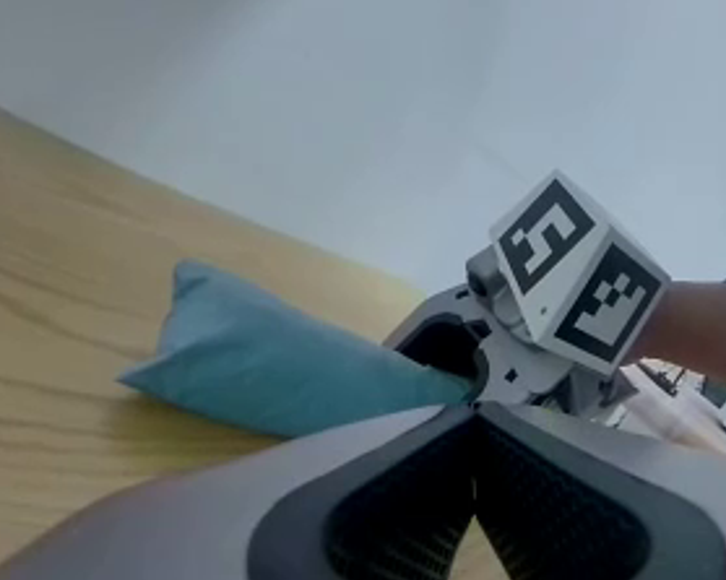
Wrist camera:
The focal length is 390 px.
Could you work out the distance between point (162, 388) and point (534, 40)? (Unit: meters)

0.570 m.

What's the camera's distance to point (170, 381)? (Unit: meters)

0.194 m.

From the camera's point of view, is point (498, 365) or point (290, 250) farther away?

Point (290, 250).

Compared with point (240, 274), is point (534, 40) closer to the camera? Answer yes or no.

No.

